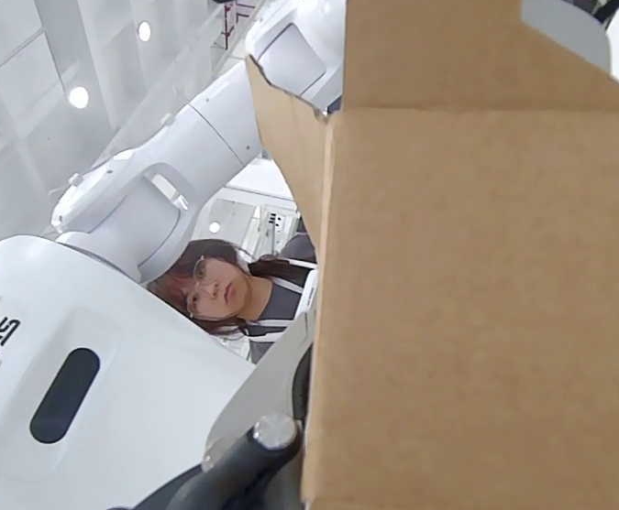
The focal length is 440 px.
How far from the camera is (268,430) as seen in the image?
0.080 meters

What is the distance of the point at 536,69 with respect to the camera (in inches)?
3.48

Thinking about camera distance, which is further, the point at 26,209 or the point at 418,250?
the point at 26,209

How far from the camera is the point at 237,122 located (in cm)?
48.7

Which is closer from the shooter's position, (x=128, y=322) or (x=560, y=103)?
(x=560, y=103)

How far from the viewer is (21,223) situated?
4.627 m

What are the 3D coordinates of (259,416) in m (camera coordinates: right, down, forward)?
(-0.011, 0.034, 0.089)

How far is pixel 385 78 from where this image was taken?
0.094 m

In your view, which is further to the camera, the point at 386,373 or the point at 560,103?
the point at 560,103

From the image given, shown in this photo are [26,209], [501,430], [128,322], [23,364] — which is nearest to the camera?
[501,430]

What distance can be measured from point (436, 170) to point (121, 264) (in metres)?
0.454

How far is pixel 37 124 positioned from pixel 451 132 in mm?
5504

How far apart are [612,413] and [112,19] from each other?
6218mm

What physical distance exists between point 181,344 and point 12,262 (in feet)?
0.475

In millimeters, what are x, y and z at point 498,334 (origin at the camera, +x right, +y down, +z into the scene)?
(29, 12, 65)

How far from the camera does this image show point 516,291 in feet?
0.228

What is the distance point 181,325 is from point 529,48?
36.6 cm

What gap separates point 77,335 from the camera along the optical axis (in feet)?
1.070

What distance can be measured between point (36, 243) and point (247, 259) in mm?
662

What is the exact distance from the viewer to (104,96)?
5307 mm

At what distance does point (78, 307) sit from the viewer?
33.8 cm

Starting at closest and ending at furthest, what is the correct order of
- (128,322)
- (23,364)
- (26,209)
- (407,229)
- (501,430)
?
(501,430) < (407,229) < (23,364) < (128,322) < (26,209)

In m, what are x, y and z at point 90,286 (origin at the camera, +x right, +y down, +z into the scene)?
(-0.180, 0.026, 0.364)
